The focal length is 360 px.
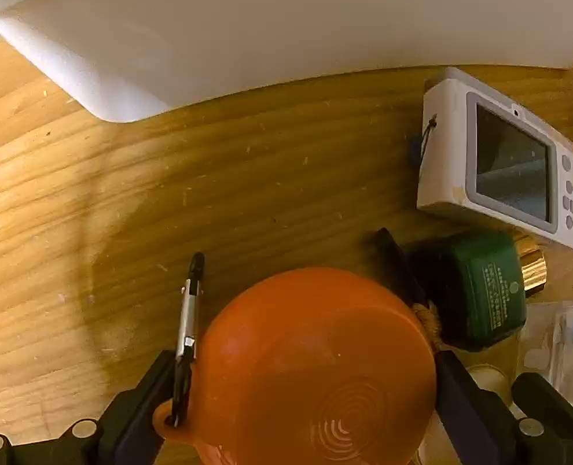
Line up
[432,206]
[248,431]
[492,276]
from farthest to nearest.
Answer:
[432,206]
[492,276]
[248,431]

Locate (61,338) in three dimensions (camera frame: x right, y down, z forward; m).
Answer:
(-0.085, 0.037, 0.109)

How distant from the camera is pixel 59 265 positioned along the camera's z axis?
4.39 inches

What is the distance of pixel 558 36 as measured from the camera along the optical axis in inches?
4.28

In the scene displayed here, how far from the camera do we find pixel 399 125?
0.137m

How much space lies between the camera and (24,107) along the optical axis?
114 mm

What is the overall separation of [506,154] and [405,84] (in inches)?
2.10

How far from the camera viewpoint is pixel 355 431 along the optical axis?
3.14 inches

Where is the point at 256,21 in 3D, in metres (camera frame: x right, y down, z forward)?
(-0.008, -0.055, 0.080)

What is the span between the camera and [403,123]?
0.138 metres

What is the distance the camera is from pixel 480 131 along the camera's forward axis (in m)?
0.112

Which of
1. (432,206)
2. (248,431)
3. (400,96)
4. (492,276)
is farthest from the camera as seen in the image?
(400,96)

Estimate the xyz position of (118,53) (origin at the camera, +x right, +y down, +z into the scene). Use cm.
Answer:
(-4.1, -4.4, 7.2)

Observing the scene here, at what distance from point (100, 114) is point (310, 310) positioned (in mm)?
96

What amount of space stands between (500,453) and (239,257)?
0.325 feet

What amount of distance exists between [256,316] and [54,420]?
0.103 meters

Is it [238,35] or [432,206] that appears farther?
[432,206]

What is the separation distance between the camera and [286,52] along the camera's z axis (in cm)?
10.3

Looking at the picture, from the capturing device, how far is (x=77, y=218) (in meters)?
0.114

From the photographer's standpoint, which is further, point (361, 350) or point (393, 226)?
point (393, 226)

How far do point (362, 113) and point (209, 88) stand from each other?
0.199 feet

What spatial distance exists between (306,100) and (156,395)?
11.5 cm

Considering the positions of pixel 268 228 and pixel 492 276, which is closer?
pixel 492 276
